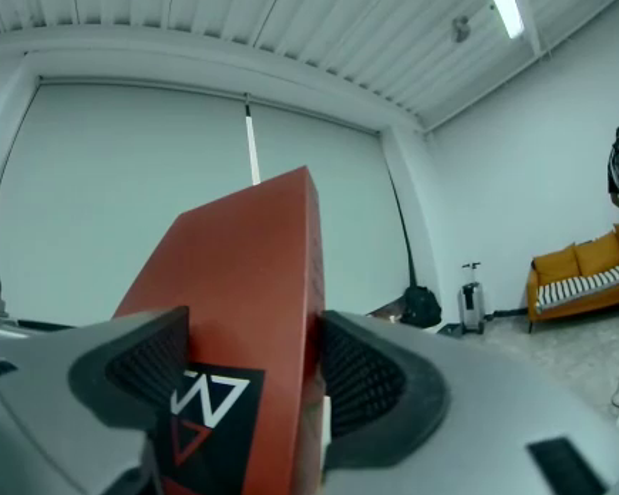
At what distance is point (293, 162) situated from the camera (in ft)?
5.312

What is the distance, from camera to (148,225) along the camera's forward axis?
95.6 cm

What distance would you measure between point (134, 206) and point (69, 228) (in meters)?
0.396

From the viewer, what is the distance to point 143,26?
2.323 feet

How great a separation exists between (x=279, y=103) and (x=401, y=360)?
6.767 ft

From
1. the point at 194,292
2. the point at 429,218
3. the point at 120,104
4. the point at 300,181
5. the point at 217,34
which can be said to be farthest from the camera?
the point at 429,218

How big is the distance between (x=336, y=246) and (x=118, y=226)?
1.500 meters

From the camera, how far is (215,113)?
127.8cm

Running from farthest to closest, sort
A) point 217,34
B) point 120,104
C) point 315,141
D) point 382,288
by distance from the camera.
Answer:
point 382,288 → point 315,141 → point 217,34 → point 120,104

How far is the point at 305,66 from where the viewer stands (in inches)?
61.43

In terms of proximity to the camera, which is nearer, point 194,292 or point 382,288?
point 194,292

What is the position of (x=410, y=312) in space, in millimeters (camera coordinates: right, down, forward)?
(980, 635, 2085)

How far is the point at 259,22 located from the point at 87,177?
166.0 cm

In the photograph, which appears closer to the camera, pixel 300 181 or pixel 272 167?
pixel 300 181

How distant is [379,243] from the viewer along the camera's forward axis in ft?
6.898

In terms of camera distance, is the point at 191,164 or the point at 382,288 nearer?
the point at 191,164

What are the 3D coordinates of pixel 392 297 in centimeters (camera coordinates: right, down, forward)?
(80.1, 49.5, 212.3)

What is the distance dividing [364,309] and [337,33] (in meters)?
2.334

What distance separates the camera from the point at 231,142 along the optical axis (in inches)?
52.11

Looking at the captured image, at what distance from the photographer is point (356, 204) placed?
1.984m

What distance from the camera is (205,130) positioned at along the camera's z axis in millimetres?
1219

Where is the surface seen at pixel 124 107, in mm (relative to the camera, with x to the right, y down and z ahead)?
(-1206, -912, 879)

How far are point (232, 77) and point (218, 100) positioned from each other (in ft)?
0.742
